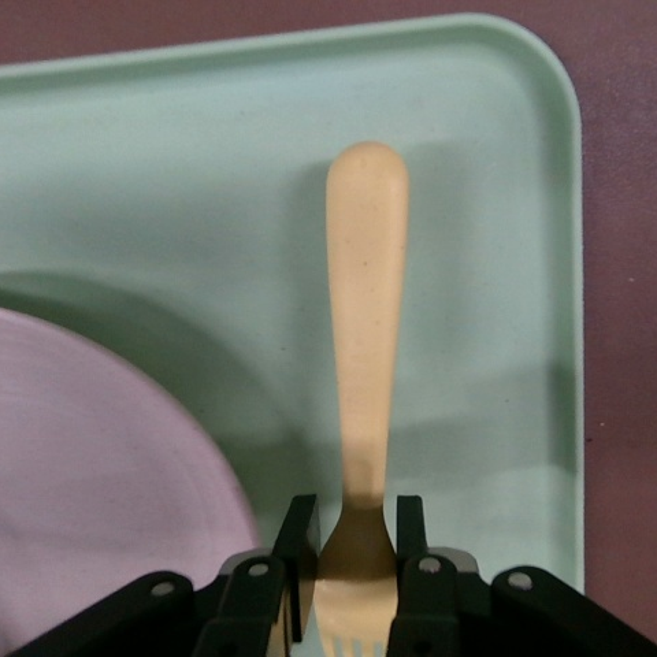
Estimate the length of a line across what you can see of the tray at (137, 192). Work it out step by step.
Physical span ≈ 17.4 cm
Opposite edges: (264, 37), (268, 537)
Span in the image = √((268 - 264)² + (537 - 37)²) = 500 px
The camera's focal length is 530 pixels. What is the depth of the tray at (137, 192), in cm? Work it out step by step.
Depth = focal length · physical span / span in the image = 530 · 17.4 / 500 = 18.4 cm
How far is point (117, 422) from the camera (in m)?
0.188
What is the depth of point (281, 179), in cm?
16.8
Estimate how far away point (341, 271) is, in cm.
13.6
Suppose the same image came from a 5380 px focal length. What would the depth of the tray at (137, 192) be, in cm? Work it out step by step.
Depth = focal length · physical span / span in the image = 5380 · 17.4 / 500 = 187.2 cm
